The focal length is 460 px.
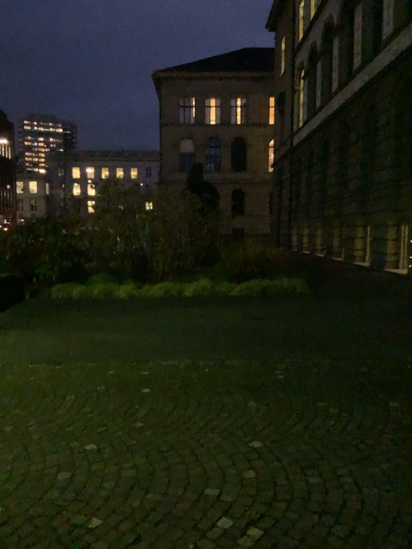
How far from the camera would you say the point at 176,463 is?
124 inches

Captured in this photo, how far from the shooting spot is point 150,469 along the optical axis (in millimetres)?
3072

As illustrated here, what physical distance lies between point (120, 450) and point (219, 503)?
0.97 meters

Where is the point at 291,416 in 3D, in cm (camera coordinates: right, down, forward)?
(74, 126, 389)

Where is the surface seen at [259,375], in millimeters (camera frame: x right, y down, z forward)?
(580, 1137, 4871)

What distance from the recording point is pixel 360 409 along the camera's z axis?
4.01 metres

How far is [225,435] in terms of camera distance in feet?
11.7

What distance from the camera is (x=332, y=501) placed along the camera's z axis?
2691mm

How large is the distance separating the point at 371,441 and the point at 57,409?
266 centimetres

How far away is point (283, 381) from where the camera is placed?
15.3 ft

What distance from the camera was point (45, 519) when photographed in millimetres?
2576

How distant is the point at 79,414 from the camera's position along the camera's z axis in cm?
402

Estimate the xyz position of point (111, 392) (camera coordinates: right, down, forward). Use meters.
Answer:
(-0.92, 1.22, 4.50)

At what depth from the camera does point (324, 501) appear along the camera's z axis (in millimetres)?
2695
